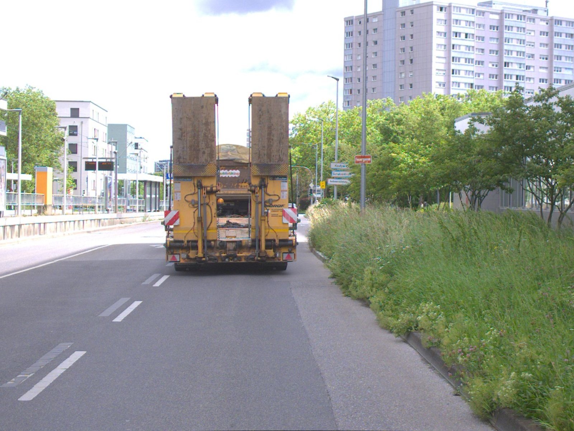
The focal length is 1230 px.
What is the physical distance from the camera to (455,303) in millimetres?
12655

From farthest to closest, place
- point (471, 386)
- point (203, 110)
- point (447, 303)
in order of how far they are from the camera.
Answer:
point (203, 110) → point (447, 303) → point (471, 386)

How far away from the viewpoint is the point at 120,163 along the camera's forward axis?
7254 cm

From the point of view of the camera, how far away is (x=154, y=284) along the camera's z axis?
855 inches

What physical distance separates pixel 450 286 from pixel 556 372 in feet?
20.6

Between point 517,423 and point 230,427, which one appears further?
point 230,427

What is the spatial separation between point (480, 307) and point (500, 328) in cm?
183

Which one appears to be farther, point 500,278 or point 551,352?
point 500,278

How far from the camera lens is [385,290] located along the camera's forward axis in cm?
1617

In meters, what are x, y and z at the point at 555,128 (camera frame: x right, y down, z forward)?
(6.21, -2.00, 28.41)

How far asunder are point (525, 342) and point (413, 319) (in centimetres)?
372

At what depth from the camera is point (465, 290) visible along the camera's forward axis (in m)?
13.1

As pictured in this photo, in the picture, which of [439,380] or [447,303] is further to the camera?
[447,303]

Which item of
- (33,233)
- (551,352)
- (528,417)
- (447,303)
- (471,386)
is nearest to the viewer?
(528,417)

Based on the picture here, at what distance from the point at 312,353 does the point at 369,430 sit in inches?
154

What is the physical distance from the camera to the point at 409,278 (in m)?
14.5

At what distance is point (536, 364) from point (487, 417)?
2.06 ft

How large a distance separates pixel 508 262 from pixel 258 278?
28.7 feet

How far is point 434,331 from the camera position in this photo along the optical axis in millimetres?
11296

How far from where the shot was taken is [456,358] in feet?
33.4

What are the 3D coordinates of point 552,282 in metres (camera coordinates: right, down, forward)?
(3.13, 0.79, 14.49)

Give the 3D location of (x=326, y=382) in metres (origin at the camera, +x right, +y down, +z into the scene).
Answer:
(0.33, 1.39, 10.34)

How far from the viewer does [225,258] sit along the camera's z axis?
2329 cm
